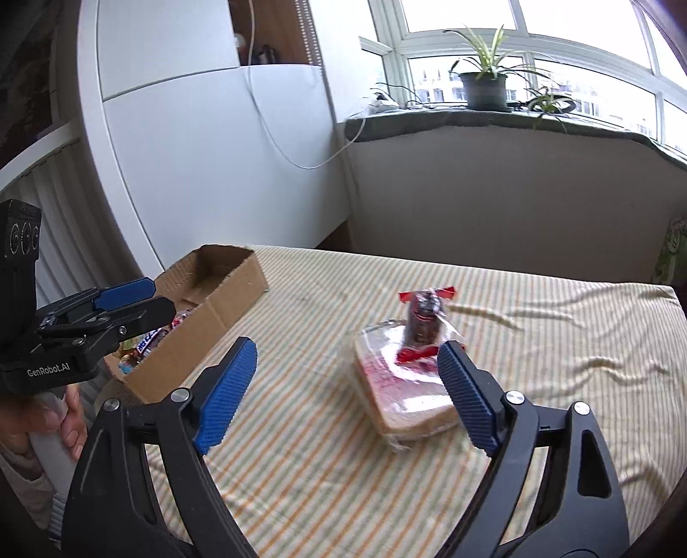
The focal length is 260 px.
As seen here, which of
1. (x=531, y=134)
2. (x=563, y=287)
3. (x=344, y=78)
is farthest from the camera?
(x=344, y=78)

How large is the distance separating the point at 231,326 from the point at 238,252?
0.386 ft

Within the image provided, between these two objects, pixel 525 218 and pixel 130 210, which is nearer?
pixel 130 210

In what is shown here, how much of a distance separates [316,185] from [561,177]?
26.35 inches

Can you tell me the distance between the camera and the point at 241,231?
1.718 feet

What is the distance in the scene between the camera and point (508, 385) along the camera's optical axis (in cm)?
18.4

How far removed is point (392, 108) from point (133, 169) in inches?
35.52

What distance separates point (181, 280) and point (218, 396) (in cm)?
40.4

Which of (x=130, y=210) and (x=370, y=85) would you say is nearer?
(x=130, y=210)

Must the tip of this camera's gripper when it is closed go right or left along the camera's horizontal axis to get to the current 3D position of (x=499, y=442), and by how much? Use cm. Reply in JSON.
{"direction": "right", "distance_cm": 4.2}

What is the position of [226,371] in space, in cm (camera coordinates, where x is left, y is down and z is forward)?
(4.3, 3.6, 8.4)

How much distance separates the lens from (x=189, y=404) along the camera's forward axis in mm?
65

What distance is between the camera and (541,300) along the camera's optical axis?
0.248 m

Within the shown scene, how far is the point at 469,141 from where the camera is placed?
55.8 centimetres

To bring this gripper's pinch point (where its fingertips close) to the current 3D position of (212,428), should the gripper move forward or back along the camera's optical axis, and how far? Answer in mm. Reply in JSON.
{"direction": "back", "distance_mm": 65}

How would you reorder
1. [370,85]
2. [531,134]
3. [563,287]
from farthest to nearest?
[370,85], [531,134], [563,287]

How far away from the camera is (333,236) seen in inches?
35.43

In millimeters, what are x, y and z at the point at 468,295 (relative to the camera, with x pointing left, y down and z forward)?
(-145, 28, 288)

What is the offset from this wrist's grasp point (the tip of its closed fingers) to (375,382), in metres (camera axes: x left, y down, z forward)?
(-0.021, 0.044, 0.051)

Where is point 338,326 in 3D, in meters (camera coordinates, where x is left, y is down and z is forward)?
(0.007, 0.061, 0.293)

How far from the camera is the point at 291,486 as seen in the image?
150 mm

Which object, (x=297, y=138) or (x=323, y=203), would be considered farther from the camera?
(x=323, y=203)

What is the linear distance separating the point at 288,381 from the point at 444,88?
1.472 meters

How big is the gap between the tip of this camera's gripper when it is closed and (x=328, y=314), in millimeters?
185

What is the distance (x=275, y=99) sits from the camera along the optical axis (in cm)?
51.6

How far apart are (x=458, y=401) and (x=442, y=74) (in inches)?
59.51

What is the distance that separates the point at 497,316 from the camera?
24.9 cm
